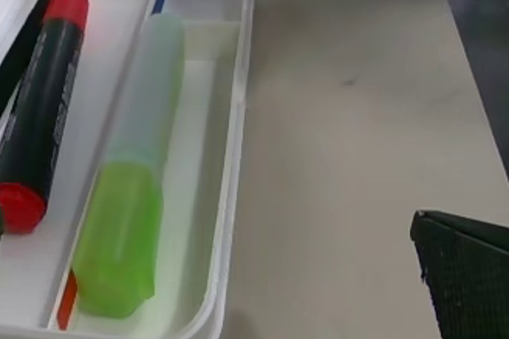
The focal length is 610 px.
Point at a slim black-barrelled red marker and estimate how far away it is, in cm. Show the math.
Pixel: (36, 116)
Edges: (15, 101), (65, 117)
Apparent size = √((65 − 15)² + (117 − 101)²) = 52 px
True size ≈ 1.7 cm
Depth = focal length × true size / apparent size = 610 × 1.7 / 52 = 19.9 cm
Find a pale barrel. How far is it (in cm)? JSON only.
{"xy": [130, 192], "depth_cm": 16.8}
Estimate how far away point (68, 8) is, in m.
0.234
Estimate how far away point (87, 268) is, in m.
0.154
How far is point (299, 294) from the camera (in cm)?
16.2
